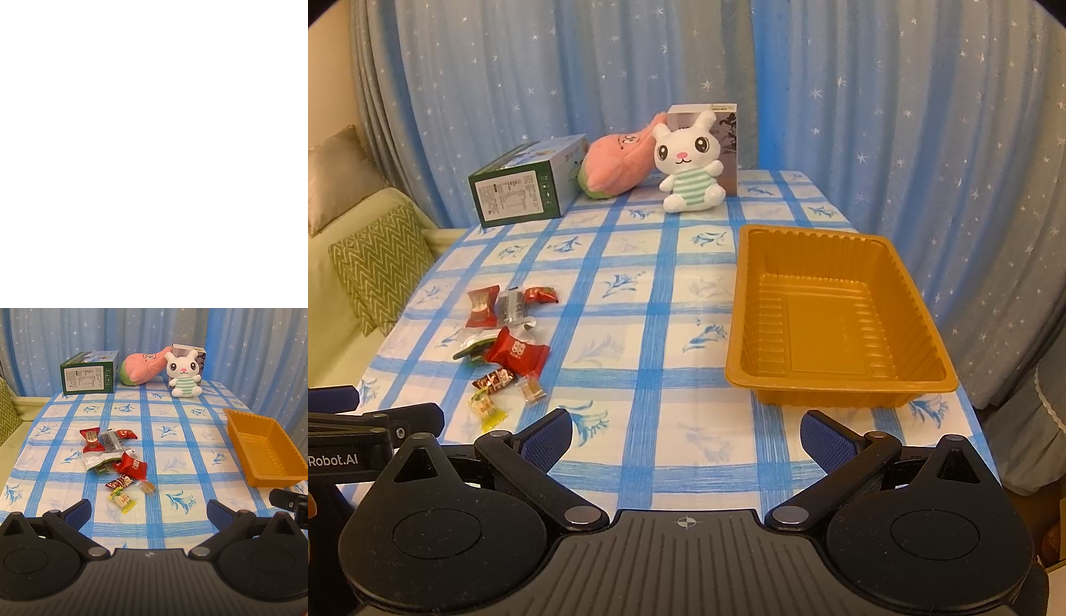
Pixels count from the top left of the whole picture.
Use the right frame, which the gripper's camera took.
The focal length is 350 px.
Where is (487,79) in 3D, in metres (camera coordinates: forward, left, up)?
(0.811, 0.642, 0.810)

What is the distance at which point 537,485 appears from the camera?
0.07m

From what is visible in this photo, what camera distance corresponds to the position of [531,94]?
2.664 feet

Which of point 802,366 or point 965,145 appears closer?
point 802,366

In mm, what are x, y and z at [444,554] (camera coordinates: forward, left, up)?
(39, 38, -36)

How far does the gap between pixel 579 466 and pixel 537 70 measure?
102.6 cm

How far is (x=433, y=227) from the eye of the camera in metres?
1.25

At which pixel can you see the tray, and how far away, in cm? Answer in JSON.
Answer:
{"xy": [839, 317], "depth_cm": 41.9}

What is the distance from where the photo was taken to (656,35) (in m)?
0.69

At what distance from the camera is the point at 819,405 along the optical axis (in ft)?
1.05

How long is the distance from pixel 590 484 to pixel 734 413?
0.15 meters

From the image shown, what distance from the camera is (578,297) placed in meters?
0.48

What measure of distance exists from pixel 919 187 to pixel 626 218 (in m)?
0.74

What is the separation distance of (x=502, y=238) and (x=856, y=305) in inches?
25.30

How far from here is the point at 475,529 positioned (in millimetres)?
46

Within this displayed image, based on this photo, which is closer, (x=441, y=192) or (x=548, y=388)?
(x=548, y=388)

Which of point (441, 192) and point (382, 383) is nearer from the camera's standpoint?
point (382, 383)

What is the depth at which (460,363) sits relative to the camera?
1.303 ft
